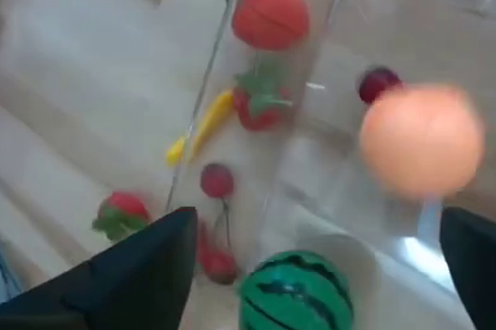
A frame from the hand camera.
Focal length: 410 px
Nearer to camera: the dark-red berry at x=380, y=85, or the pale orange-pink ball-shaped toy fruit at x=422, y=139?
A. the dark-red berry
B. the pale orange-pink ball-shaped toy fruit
B

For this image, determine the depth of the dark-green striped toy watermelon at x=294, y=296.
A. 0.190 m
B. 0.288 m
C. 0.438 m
A

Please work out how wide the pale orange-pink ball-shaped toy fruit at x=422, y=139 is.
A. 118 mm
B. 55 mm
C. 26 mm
B

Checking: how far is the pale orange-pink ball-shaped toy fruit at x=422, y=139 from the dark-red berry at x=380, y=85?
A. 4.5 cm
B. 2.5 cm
A

